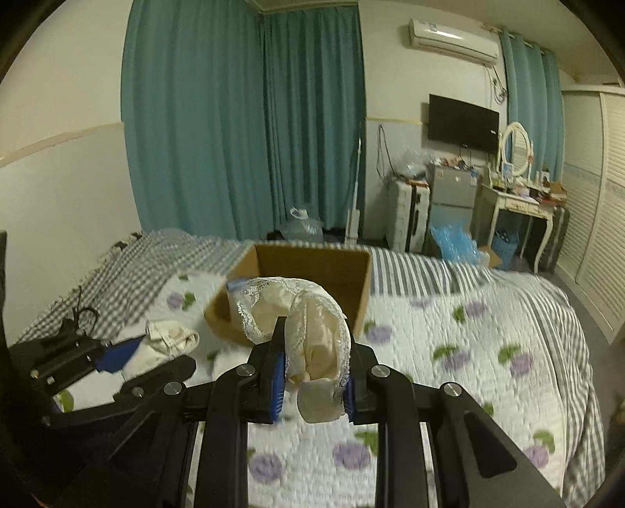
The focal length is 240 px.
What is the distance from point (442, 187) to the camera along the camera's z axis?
1569mm

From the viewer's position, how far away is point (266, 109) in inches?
72.49

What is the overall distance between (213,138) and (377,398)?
158.6 centimetres

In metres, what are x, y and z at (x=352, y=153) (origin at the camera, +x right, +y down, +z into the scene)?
(0.374, -0.994, 2.019)

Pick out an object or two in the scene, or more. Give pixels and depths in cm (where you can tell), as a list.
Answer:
- dressing table (517, 208)
- grey checked blanket (117, 274)
- box (313, 270): 44.5 cm
- cream lace-trimmed cloth (313, 332)

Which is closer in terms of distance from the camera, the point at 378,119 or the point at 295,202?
the point at 378,119

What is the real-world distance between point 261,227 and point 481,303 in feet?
6.39

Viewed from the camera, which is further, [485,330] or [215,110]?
[215,110]

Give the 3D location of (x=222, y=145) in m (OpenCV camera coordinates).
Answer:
(-0.589, -0.770, 1.371)

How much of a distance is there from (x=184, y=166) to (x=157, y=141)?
23.7 cm

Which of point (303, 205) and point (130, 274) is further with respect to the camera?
point (303, 205)

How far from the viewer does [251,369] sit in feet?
0.26

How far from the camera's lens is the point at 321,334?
0.09 m

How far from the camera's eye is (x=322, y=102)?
179.7 cm

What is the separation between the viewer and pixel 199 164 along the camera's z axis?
1.19m

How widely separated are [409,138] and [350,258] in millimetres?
1896

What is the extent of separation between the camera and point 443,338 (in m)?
0.35

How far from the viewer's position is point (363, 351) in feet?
0.29
